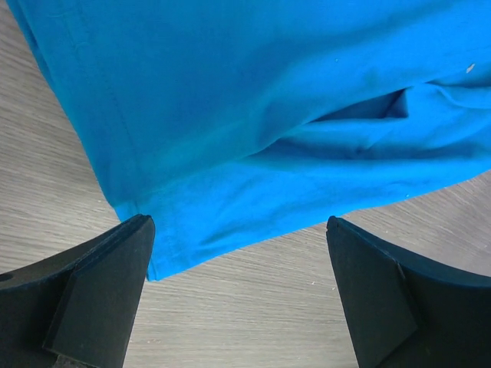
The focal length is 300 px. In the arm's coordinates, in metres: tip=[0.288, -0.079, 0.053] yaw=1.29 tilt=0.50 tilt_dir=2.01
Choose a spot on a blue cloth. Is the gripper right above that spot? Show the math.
Blue cloth: at (241, 122)
Going straight down, the gripper lands at: (216, 185)
Error right in the image ≈ 0.015 m
Error up in the image ≈ 0.039 m
Image right, in the arm's axes = (cos(yaw), sin(yaw)) = (cos(1.29), sin(1.29)) = (0.277, 0.961)
Image up, in the arm's axes = (-sin(yaw), cos(yaw)) = (-0.961, 0.277)
Move = error right · image right + error up · image up = 0.015 · (0.277, 0.961) + 0.039 · (-0.961, 0.277) = (-0.033, 0.025) m
New position = tip + move = (0.288, -0.079) + (-0.033, 0.025) = (0.255, -0.054) m
Length of the move = √((-0.033)² + 0.025²) = 0.041 m
Lined up (within 0.02 m)? 0.041 ≥ 0.02, so no
